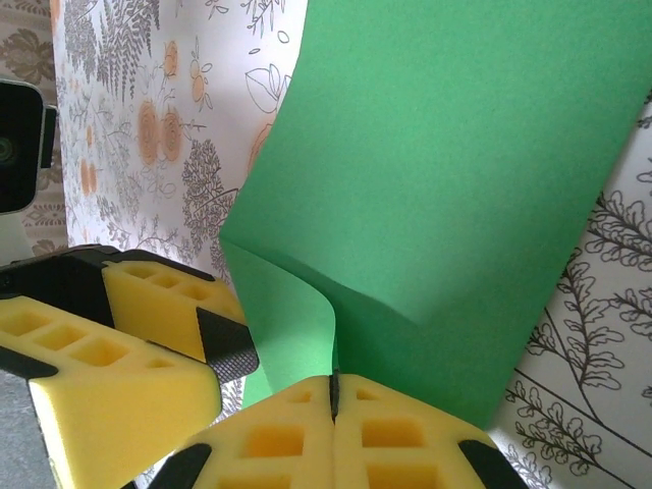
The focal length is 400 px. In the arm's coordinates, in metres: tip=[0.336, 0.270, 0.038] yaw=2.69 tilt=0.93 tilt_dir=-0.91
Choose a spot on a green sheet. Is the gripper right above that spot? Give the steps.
Green sheet: pixel (444, 143)
Going straight down, the gripper lands at: (388, 373)
Error right in the picture ≈ 0.016 m
Error up in the picture ≈ 0.058 m
Picture right, in the arm's axes = (cos(yaw), sin(yaw)) = (cos(2.69), sin(2.69)) = (-0.900, 0.436)
Picture up, in the arm's axes = (-sin(yaw), cos(yaw)) = (-0.436, -0.900)
Move = error right × picture right + error up × picture up = 0.016 × (-0.900, 0.436) + 0.058 × (-0.436, -0.900) = (-0.040, -0.045) m
Goal = tip + move = (0.336, 0.270) + (-0.040, -0.045) = (0.296, 0.225) m
Distance to move = √((-0.040)² + (-0.045)²) = 0.060 m
Lined up (within 0.02 m)? 0.060 ≥ 0.02, so no
